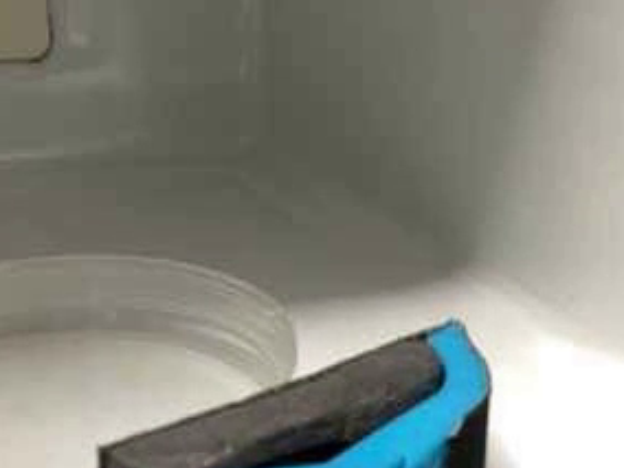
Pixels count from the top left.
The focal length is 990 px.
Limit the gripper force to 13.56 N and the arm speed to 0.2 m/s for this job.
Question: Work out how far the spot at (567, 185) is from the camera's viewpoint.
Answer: 243 millimeters from the camera.

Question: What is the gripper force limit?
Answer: The gripper force limit is 13.56 N.

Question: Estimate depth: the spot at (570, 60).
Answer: Its depth is about 237 millimeters.

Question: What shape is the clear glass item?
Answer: Round, like a disc

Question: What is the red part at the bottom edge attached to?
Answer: It's bright blue, not red; it's on a black piece

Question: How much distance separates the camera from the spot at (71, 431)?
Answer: Its depth is about 202 millimeters.

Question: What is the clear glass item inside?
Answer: The clear glass item is inside a pale, smooth-walled compartment.

